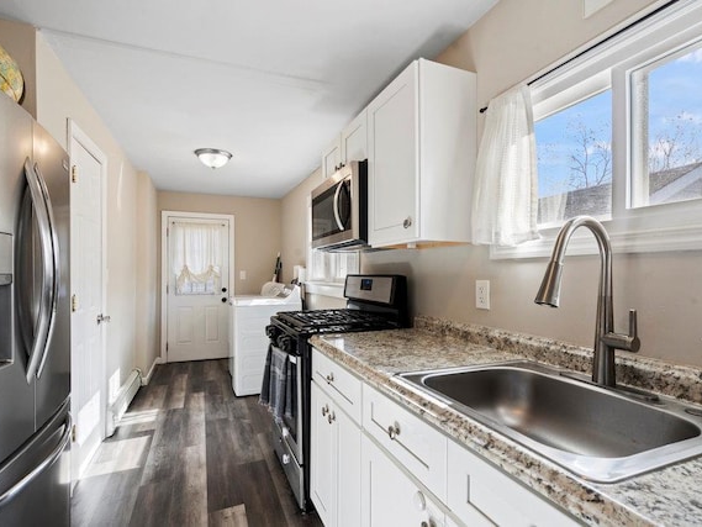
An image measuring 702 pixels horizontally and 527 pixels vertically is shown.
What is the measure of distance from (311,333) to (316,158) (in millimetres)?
2105

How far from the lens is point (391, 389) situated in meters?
1.02

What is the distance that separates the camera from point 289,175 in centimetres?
401

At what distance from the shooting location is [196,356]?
16.0ft

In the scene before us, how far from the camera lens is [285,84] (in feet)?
6.85

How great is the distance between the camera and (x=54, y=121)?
1782mm

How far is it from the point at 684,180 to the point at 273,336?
1938 mm

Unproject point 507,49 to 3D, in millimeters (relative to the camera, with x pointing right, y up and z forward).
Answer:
(626, 853, 1449)

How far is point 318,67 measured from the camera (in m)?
1.92

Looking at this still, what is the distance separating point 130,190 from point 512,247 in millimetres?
3531

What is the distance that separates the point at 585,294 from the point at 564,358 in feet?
0.71

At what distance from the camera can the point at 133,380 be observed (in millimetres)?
3394

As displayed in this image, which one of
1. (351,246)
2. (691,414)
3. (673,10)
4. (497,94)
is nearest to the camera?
(691,414)

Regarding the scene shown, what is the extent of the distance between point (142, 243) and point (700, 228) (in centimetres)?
430

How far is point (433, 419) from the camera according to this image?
2.74ft

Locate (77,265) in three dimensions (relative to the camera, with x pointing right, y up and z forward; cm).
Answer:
(-157, -1, 207)

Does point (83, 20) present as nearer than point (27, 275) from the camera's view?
No

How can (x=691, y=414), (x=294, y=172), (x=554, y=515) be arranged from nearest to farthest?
(x=554, y=515) → (x=691, y=414) → (x=294, y=172)

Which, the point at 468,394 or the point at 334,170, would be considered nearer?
the point at 468,394

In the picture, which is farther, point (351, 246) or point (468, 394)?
point (351, 246)

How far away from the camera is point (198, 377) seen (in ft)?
13.5

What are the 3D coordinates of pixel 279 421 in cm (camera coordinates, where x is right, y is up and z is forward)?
(-41, -90, 205)

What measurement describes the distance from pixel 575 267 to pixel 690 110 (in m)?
0.50
